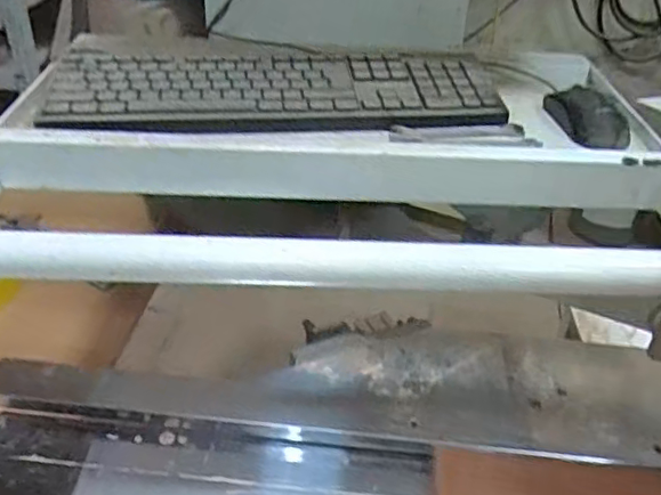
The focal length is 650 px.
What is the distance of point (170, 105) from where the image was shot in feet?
1.92

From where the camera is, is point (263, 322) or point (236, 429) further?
point (263, 322)

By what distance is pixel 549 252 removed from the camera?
20.80 inches

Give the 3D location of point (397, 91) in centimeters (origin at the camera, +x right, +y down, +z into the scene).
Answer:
(6.5, -15.0, 62.7)

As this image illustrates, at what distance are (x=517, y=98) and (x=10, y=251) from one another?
49.9cm

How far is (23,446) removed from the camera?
1.974ft

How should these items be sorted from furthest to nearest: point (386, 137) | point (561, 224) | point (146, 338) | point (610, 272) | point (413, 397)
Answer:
point (561, 224) > point (146, 338) > point (413, 397) > point (386, 137) > point (610, 272)

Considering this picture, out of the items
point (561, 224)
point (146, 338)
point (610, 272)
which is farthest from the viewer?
point (561, 224)

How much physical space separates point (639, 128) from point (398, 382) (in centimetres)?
34.1

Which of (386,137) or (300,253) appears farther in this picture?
(386,137)

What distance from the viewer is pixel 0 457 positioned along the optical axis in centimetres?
59.0

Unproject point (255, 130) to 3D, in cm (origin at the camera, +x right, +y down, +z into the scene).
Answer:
(-6.6, -10.3, 57.4)

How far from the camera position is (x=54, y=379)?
0.64 meters

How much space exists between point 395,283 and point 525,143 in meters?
0.18

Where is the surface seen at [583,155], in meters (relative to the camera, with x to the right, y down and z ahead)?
(0.222, -0.080, 0.569)

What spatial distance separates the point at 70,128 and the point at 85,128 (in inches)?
0.47

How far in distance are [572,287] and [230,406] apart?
13.55 inches

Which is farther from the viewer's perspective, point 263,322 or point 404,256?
point 263,322

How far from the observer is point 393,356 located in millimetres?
694

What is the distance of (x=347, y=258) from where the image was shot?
526mm

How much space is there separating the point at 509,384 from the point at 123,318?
1.629ft

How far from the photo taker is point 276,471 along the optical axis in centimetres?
59.7

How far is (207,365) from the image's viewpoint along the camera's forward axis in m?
2.28
